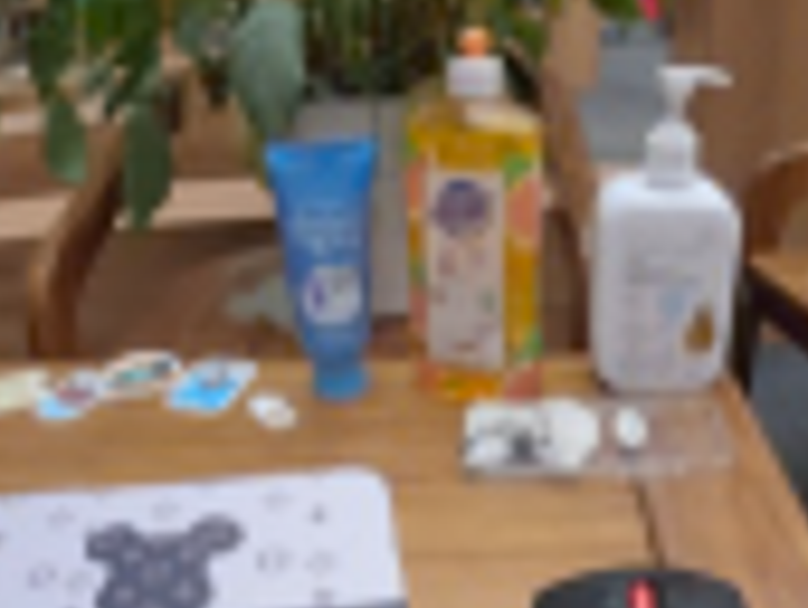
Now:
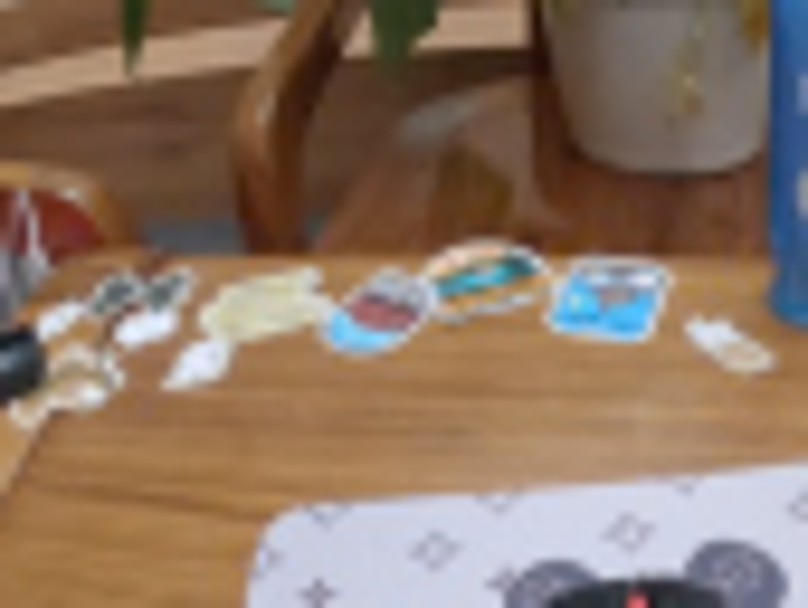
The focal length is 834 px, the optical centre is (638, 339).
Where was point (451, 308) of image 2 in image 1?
[113, 392]
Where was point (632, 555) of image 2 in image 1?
[161, 521]
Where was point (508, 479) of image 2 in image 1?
[110, 485]
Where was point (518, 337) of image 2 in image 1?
[145, 409]
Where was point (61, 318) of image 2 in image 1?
out of view
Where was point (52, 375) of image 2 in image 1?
out of view
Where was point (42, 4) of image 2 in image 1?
out of view
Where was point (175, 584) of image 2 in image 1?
out of view
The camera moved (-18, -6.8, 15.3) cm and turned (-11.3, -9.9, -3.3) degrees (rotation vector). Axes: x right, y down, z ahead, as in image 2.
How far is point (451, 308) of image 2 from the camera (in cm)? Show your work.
Match in image 1: (113, 392)
Lens distortion: too large to triangulate
Depth by eye ≈ 38.0 cm
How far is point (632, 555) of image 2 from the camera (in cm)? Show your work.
Match in image 1: (161, 521)
Lens distortion: too large to triangulate
Depth by eye ≈ 27.0 cm
